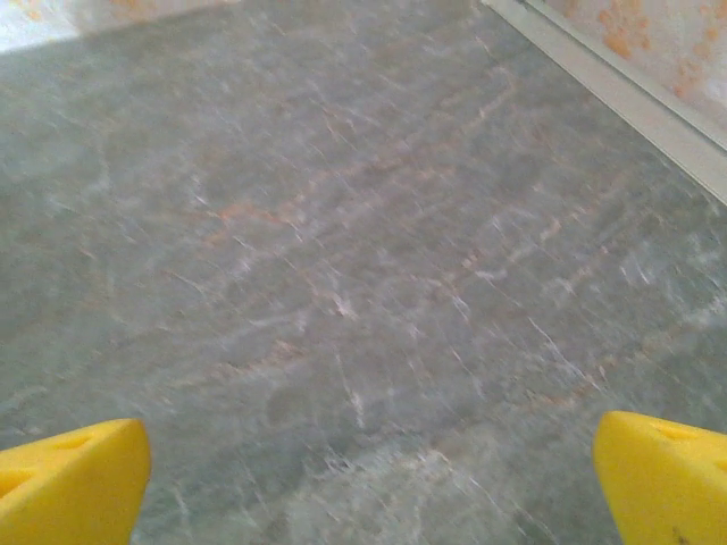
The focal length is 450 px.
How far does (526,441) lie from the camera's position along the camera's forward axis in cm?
14.0

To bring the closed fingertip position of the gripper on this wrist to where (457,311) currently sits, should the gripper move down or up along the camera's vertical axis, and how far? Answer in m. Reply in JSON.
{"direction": "up", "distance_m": 0.019}

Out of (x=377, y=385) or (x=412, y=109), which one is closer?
(x=377, y=385)

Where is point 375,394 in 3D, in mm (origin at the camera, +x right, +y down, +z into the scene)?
(3, 43, 153)

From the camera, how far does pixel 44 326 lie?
182mm

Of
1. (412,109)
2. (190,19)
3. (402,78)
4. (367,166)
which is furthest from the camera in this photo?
(190,19)

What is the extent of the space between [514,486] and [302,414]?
70 mm

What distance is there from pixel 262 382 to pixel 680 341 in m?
0.149

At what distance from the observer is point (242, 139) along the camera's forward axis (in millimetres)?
249

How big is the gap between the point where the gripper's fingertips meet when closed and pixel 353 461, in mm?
54

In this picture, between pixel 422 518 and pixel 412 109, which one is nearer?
pixel 422 518

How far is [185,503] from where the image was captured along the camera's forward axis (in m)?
0.137

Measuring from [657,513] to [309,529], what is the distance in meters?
0.093

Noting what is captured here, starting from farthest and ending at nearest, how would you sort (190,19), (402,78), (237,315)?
1. (190,19)
2. (402,78)
3. (237,315)

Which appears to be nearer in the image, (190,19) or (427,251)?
(427,251)

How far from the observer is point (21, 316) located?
186 mm

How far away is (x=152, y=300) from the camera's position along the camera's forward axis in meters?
0.185

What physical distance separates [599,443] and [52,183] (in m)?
0.279

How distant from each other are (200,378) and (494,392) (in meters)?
0.105

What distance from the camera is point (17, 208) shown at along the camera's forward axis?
230 millimetres

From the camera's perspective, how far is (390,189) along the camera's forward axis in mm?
214

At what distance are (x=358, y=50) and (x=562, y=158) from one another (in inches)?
6.35

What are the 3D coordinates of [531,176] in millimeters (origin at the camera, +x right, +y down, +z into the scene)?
(78, -44, 212)

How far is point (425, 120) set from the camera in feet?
0.804

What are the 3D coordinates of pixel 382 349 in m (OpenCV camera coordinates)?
(0.005, 0.029, 0.163)

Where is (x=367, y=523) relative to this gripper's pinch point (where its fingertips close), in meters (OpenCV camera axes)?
(-0.001, 0.040, 0.036)

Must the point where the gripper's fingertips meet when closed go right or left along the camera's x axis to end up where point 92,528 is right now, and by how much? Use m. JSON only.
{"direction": "left", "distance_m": 0.048}
